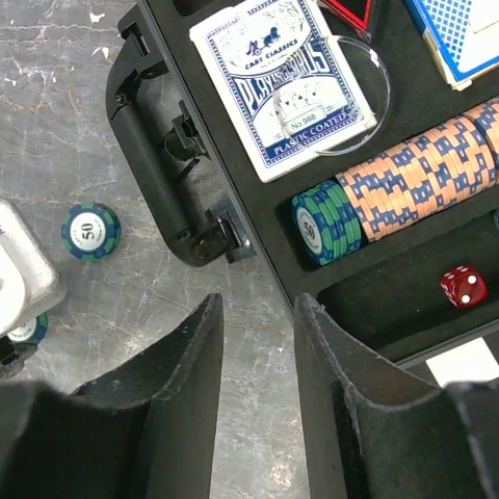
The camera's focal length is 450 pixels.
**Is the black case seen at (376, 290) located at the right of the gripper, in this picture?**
Yes

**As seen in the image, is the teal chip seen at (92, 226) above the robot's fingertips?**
Yes

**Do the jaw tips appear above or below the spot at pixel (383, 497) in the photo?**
Above

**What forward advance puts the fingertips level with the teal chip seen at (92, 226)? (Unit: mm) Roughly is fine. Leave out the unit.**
126

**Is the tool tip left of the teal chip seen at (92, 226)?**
No

